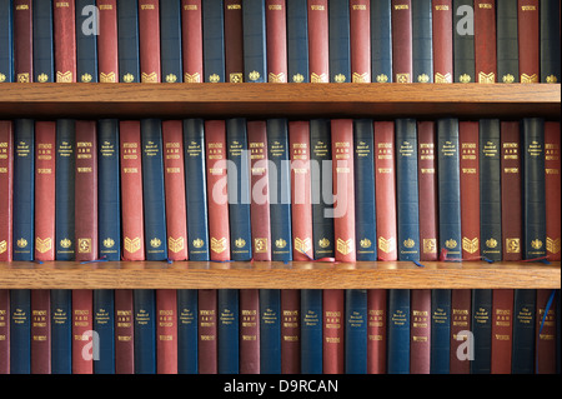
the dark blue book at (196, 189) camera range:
76 centimeters.
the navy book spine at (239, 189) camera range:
76 centimeters.
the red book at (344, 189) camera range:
76 centimeters.
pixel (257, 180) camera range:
76 centimeters.
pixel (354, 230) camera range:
76 centimeters.
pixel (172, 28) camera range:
75 centimeters.
